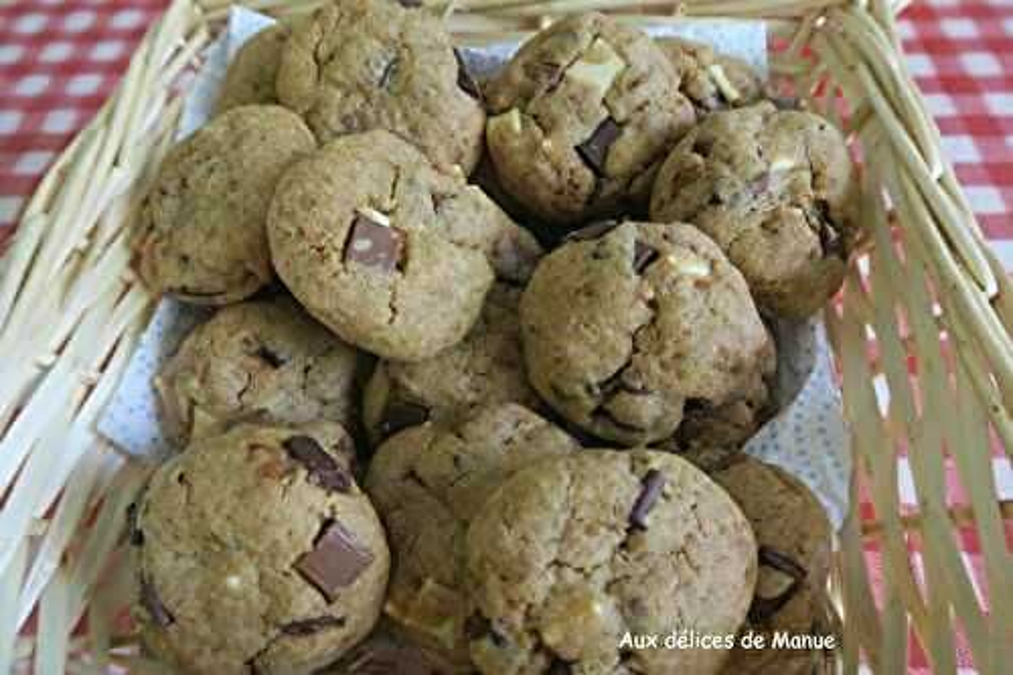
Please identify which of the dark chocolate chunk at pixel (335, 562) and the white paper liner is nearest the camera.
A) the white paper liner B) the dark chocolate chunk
B
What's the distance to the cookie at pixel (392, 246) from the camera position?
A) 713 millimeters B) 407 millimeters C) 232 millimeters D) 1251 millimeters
B
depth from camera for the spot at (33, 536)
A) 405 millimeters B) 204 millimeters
A
